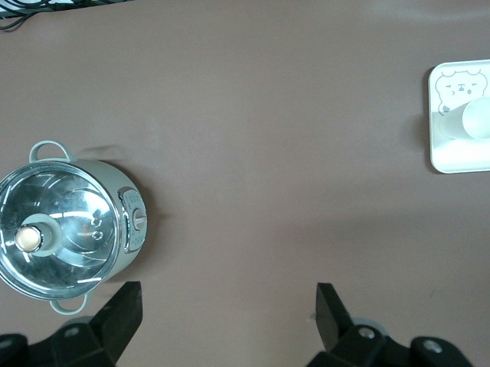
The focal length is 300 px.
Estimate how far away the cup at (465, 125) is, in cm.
57.4
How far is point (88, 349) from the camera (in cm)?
9.2
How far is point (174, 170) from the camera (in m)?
0.627
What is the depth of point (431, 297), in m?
0.625
